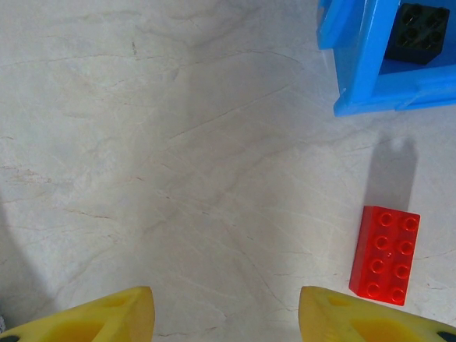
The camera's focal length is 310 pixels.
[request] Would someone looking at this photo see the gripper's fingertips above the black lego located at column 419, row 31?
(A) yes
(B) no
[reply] (B)
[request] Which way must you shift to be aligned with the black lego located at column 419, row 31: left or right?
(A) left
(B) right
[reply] (B)
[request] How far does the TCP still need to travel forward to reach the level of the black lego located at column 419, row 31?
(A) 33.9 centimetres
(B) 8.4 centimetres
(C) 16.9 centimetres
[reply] (C)
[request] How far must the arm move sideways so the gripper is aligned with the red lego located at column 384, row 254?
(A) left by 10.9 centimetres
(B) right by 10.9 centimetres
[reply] (B)
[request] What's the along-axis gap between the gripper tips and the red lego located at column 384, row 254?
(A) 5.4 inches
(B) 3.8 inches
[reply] (B)
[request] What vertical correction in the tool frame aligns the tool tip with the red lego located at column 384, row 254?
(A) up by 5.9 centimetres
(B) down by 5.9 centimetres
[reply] (B)
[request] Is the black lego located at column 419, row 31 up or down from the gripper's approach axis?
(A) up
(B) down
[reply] (A)
